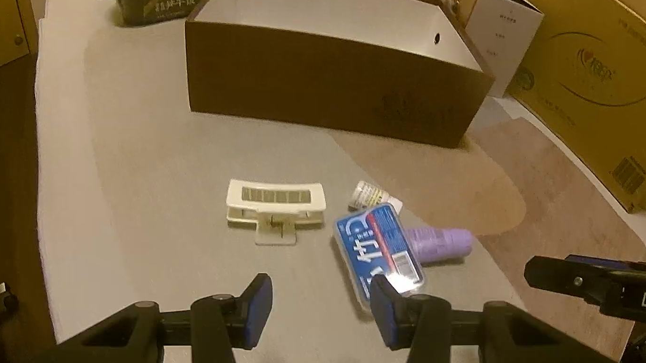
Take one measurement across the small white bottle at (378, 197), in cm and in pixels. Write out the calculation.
Physical size: about 4.3 cm
Edge pixels: (351, 196), (395, 198)
Apparent size = sqrt((395 - 351)^2 + (198 - 196)^2) = 44 px
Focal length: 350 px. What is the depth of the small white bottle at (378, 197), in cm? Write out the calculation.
Distance = focal length * physical size / apparent size = 350 * 4.3 / 44 = 34.2 cm
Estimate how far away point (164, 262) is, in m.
0.275
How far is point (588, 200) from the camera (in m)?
0.433
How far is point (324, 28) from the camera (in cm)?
54.7
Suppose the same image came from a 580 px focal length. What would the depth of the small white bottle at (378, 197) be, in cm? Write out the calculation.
Distance = focal length * physical size / apparent size = 580 * 4.3 / 44 = 56.7 cm
